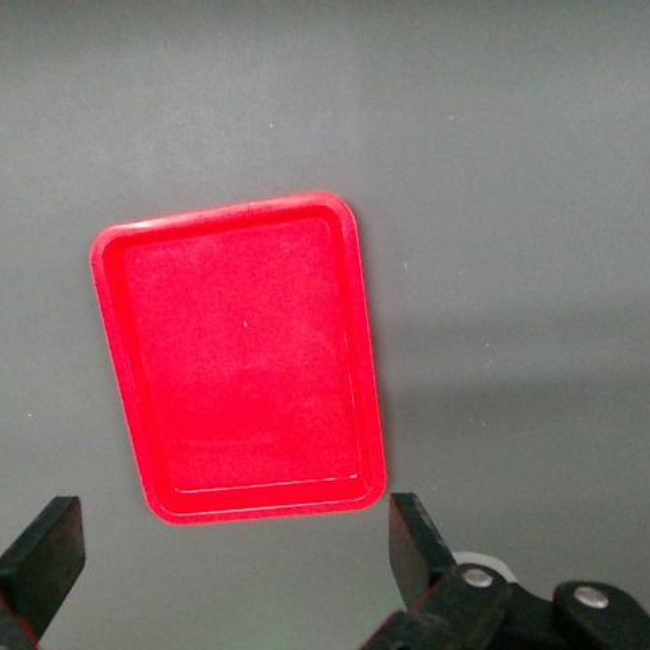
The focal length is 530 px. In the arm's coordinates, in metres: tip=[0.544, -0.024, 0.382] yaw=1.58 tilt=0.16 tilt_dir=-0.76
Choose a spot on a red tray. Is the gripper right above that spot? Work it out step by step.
Red tray: pixel (234, 305)
Where the gripper would land: (303, 315)
Gap right in the image: about -0.070 m
Gap up in the image: about 0.011 m
Image right, in the arm's axes = (cos(yaw), sin(yaw)) = (cos(1.58), sin(1.58)) = (-0.009, 1.000)
Image up, in the arm's axes = (-sin(yaw), cos(yaw)) = (-1.000, -0.009)
Move = gap right * image right + gap up * image up = -0.070 * (-0.009, 1.000) + 0.011 * (-1.000, -0.009) = (-0.010, -0.070) m
New position = tip + move = (0.544, -0.024) + (-0.010, -0.070) = (0.534, -0.094) m
Distance to move = sqrt((-0.010)^2 + (-0.070)^2) = 0.071 m
Lined up (within 0.02 m)? 0.071 >= 0.02, so no
